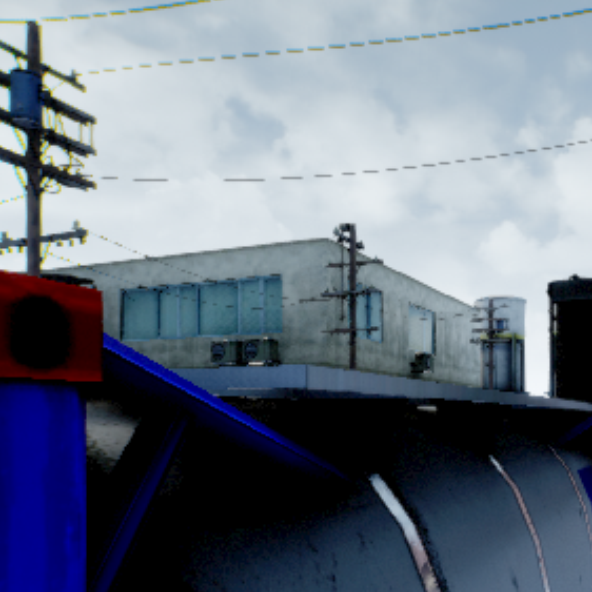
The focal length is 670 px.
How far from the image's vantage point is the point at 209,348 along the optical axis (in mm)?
30264

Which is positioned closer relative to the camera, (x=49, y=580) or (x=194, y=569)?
(x=49, y=580)

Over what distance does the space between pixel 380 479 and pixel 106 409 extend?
3.39 feet

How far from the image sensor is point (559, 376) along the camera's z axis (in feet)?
64.6

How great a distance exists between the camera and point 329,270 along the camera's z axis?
2781cm

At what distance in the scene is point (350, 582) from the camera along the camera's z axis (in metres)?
1.94

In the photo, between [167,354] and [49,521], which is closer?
[49,521]

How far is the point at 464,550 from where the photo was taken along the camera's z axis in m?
2.68

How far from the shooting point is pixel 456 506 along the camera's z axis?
2.84m

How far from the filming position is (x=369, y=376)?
206 centimetres

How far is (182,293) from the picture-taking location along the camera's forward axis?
104 feet

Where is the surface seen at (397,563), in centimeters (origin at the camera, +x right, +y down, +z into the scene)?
(35, 93, 220)

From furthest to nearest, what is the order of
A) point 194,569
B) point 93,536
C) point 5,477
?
point 194,569
point 93,536
point 5,477

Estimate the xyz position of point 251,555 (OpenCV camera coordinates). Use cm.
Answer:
(-11, 67, 171)

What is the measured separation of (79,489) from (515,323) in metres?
53.6

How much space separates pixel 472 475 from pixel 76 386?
2712 millimetres

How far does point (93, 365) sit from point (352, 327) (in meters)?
24.0

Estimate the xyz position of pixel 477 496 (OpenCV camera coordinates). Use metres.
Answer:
(0.89, 0.99, 3.12)

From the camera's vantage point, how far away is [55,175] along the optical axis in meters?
14.6

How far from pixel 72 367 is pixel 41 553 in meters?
0.25

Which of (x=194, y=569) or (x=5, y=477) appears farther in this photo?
(x=194, y=569)

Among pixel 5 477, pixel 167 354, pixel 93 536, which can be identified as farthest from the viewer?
pixel 167 354

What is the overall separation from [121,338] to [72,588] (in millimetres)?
33214
